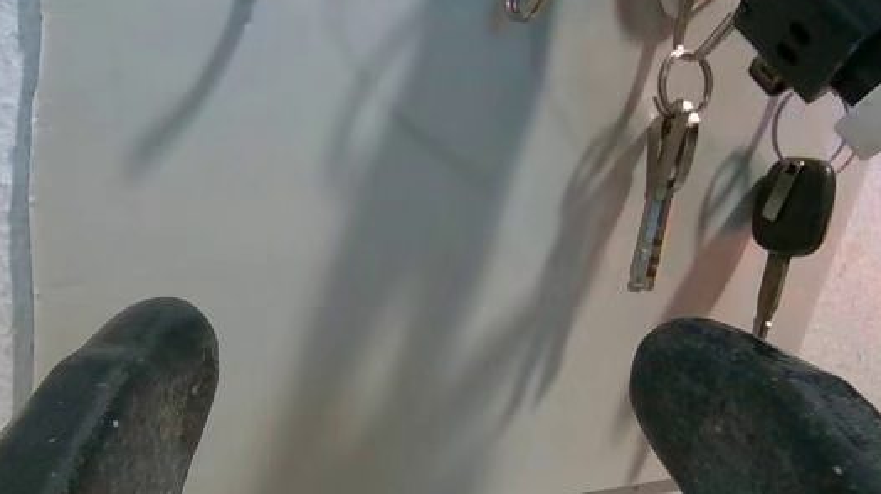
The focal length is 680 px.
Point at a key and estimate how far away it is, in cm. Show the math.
Pixel: (671, 133)
Opposite edges: (647, 290), (678, 101)
Apparent span = sqrt((678 - 647)^2 + (290 - 101)^2) = 192 px
Actual span: about 6.1 cm
Depth = focal length * actual span / apparent span = 680 * 6.1 / 192 = 21.6 cm
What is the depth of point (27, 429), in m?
0.064
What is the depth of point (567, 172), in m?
0.219
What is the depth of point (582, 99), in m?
0.212
